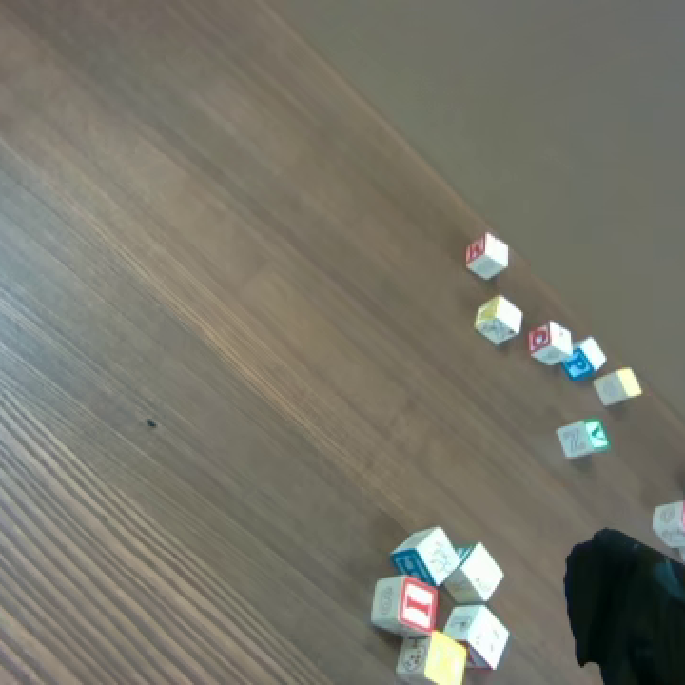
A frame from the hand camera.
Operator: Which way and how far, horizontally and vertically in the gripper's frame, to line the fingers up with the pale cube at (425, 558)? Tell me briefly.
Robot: Go 3.6 inches to the right and 9.5 inches down.
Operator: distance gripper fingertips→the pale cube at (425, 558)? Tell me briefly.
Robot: About 13.9 inches straight-line.
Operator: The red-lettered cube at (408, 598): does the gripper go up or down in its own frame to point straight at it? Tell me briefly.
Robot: Move down.
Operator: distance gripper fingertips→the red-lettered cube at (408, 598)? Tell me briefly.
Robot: About 13.3 inches straight-line.
